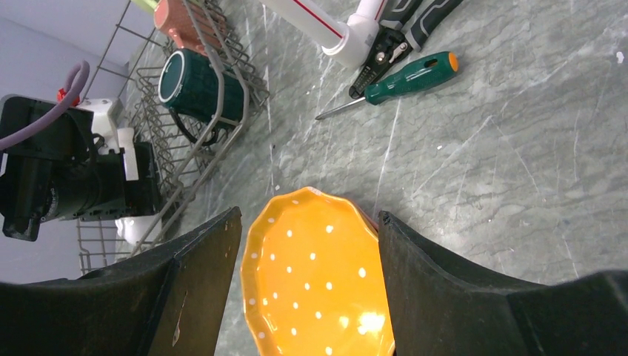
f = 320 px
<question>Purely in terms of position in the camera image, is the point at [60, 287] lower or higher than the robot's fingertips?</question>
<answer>lower</answer>
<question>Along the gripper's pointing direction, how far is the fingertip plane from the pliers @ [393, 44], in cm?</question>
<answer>22.4 centimetres</answer>
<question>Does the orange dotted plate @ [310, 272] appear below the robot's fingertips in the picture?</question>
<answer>yes</answer>
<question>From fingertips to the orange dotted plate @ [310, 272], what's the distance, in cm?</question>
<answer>18.2 centimetres</answer>
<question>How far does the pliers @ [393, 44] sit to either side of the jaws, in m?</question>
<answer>0.078 metres to the right</answer>
